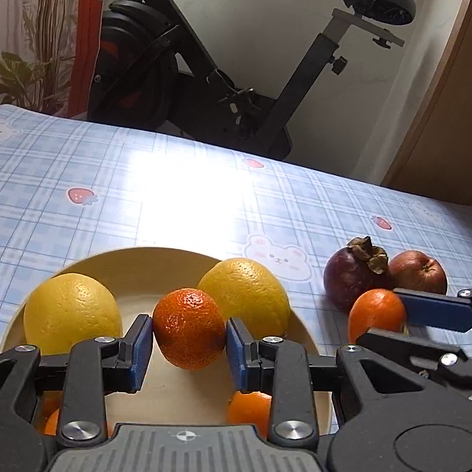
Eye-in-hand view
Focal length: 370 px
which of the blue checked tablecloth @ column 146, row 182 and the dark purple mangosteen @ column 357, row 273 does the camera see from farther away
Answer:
The blue checked tablecloth.
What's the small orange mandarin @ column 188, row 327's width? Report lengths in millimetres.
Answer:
28 millimetres.
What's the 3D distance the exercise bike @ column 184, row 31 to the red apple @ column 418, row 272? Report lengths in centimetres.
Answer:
95.9 centimetres.
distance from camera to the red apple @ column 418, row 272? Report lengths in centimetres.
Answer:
26.7 centimetres.
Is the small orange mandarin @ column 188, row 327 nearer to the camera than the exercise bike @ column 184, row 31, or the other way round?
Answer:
The small orange mandarin.
